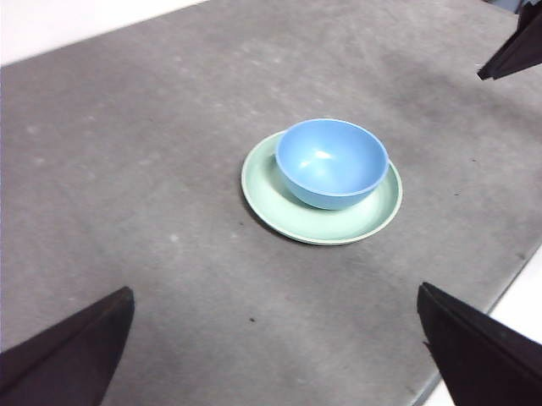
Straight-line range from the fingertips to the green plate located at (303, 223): 33.7 centimetres.
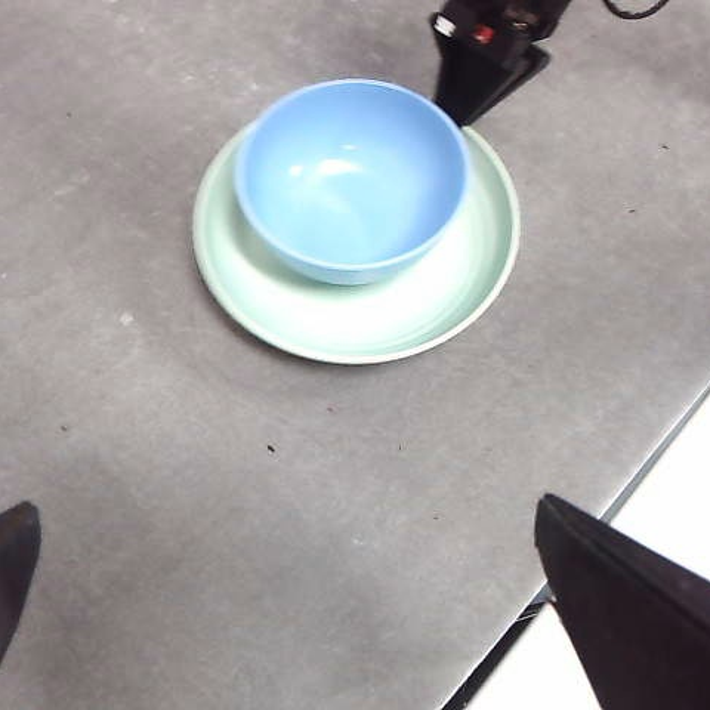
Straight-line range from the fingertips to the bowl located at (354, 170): 39.8 centimetres.
